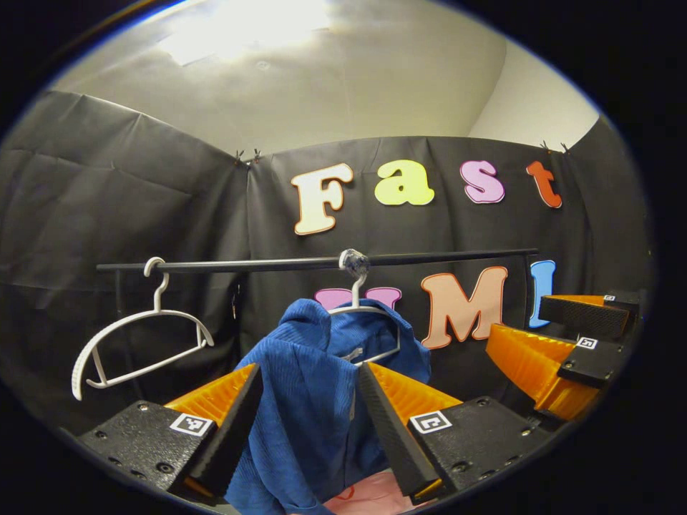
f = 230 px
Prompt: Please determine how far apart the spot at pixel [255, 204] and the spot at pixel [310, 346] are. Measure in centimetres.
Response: 90.6 cm

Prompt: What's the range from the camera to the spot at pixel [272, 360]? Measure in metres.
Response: 0.179 m

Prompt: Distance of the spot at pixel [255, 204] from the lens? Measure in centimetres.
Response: 94.4 cm

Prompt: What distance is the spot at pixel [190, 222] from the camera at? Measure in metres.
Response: 0.645 m

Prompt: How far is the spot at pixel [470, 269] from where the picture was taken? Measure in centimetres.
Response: 66.3 cm

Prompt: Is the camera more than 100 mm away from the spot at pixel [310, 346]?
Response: yes

